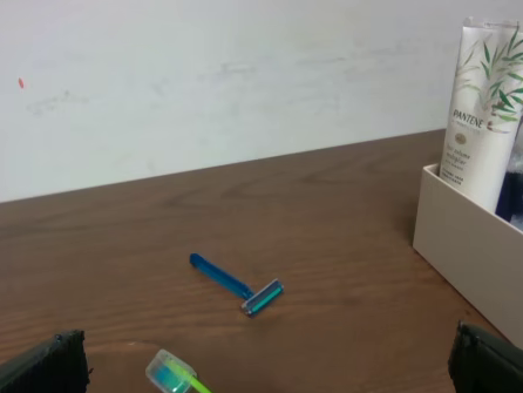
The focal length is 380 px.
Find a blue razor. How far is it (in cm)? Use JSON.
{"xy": [259, 299], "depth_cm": 33.7}
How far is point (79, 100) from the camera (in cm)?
52.8
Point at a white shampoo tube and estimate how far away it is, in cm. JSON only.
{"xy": [501, 45], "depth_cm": 26.0}
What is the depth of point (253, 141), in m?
0.607
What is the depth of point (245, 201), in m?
0.509
